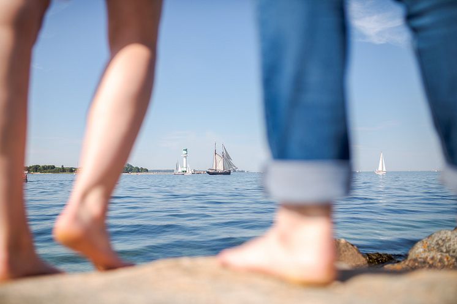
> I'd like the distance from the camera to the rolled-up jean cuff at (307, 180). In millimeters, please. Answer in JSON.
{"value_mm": 803}
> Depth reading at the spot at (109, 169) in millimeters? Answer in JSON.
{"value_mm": 1007}
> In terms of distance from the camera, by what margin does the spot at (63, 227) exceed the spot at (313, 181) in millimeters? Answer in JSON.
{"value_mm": 148}
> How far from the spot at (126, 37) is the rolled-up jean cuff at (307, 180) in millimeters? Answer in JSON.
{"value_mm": 555}
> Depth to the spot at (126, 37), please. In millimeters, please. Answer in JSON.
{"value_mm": 1070}
